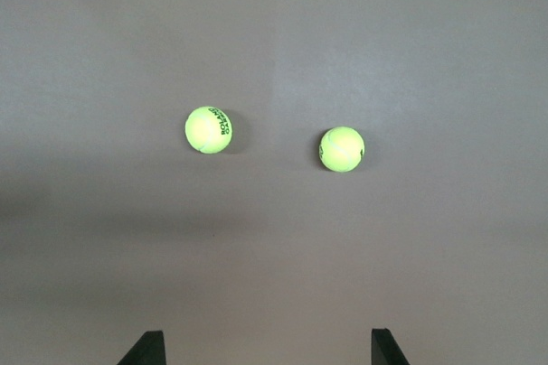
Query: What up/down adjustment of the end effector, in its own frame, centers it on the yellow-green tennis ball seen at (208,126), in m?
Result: It's 0.136 metres up.
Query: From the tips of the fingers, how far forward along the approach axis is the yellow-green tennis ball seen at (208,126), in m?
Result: 0.344 metres along the approach axis.
